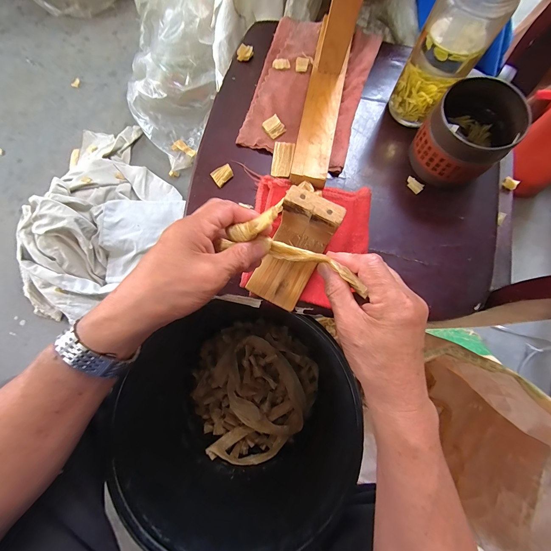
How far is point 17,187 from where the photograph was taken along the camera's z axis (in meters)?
0.836

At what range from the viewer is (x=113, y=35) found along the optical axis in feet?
3.222

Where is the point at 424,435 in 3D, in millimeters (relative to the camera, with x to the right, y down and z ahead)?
(114, 122, 208)

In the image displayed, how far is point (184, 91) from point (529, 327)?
1.117 metres

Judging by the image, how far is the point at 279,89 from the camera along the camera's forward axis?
385 millimetres

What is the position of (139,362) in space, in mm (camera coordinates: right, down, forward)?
(-252, 161, 501)

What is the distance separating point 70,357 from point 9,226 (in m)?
0.923

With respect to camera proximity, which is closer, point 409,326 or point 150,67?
point 409,326

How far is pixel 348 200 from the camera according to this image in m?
0.346

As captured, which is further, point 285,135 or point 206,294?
point 285,135

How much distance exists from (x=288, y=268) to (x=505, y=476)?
562 mm

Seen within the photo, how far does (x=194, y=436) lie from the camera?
1.788ft

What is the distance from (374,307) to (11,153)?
120.7 centimetres

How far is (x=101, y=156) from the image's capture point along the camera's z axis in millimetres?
845

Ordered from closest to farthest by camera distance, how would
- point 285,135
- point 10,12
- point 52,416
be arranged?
point 52,416, point 285,135, point 10,12

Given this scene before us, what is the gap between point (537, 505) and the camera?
1.344 feet

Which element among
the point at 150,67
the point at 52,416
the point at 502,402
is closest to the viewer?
the point at 52,416

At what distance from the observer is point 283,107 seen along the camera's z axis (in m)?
0.379

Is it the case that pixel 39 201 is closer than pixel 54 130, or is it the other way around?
pixel 39 201

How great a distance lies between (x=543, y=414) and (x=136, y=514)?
572mm

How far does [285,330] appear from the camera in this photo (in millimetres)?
611

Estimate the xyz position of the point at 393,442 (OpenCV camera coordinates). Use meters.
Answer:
(0.091, 0.129, 0.210)

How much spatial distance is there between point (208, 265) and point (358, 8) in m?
0.326
